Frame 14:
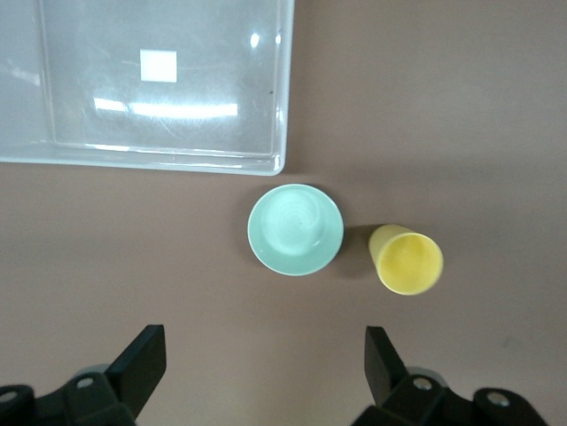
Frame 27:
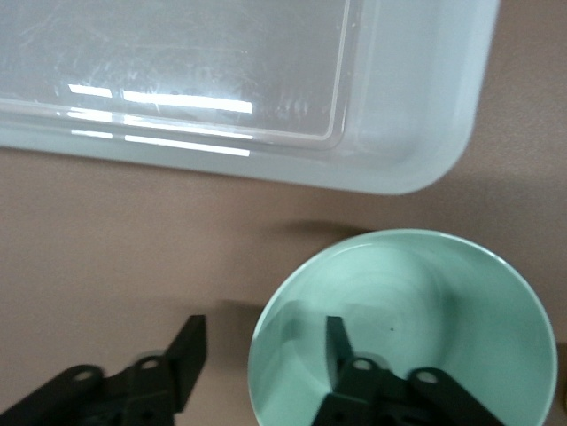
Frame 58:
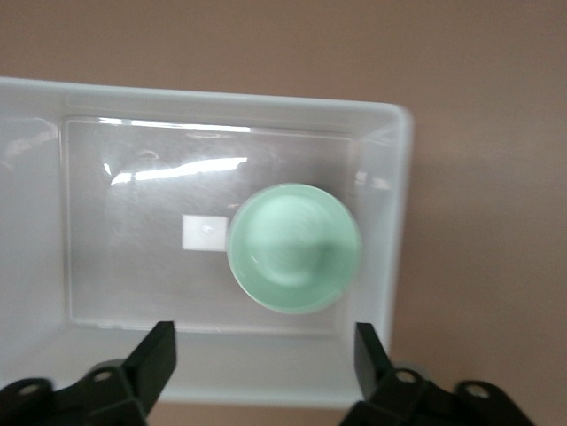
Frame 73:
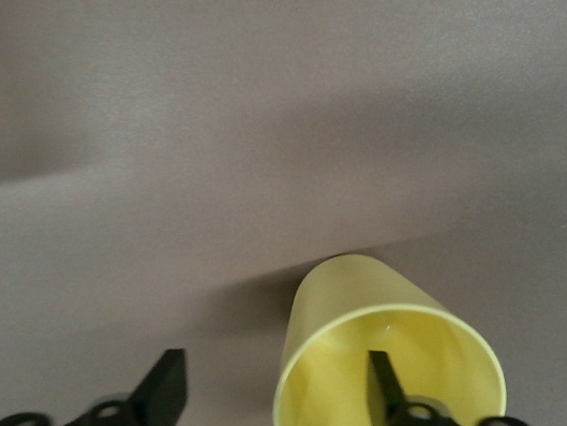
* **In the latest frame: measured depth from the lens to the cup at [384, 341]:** 8 inches
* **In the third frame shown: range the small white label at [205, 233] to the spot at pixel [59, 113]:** 7 inches
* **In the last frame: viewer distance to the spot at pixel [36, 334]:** 8 inches
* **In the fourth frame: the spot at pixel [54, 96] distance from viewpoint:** 7 inches
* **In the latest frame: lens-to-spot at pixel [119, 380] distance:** 9 inches
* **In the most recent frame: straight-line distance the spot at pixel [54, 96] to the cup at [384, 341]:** 8 inches
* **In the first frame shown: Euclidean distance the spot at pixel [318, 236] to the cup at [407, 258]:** 5 inches
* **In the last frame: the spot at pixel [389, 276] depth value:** 7 inches
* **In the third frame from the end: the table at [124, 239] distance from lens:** 7 inches
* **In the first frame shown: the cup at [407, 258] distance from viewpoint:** 17 inches
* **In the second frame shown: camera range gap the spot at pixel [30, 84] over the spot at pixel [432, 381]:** 2 inches
